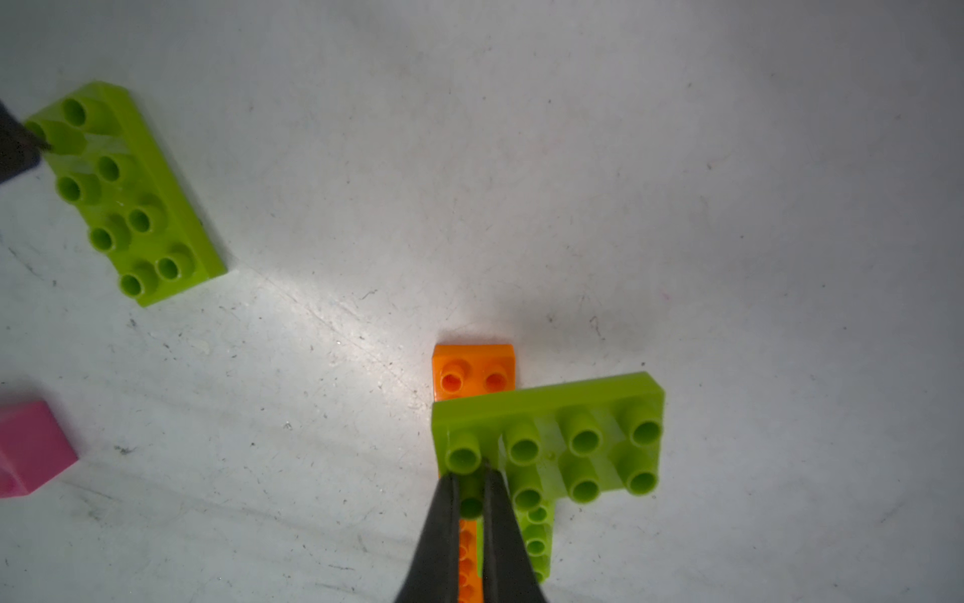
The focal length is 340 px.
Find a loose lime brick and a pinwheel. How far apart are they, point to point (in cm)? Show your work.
Loose lime brick: at (130, 193), depth ~ 11.4 cm
Pinwheel: at (547, 417), depth ~ 9.2 cm
Gap across the image ~ 15.0 cm
Depth gap = 11.4 - 9.2 = 2.2 cm
Distance = sqrt(gap across the image**2 + depth gap**2) = sqrt(15.0**2 + 2.2**2) = 15.2 cm
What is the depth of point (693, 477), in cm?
15.3
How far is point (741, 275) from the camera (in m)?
0.126
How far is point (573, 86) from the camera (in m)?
0.110
